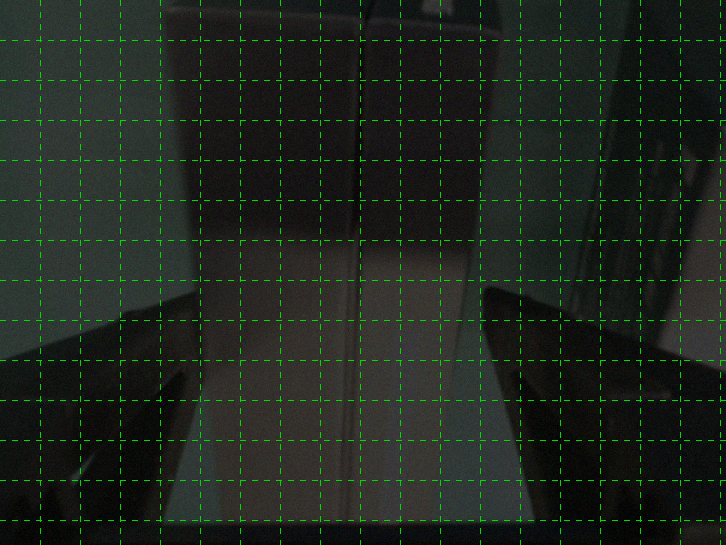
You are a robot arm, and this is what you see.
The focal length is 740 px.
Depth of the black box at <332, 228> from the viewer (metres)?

0.120 m.

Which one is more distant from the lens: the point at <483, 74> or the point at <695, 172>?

The point at <695, 172>.

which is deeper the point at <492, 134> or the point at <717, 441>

The point at <492, 134>.

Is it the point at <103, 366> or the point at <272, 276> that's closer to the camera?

The point at <103, 366>.

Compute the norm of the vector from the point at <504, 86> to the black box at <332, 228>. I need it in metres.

0.106 m.

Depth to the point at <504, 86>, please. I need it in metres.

0.204 m.

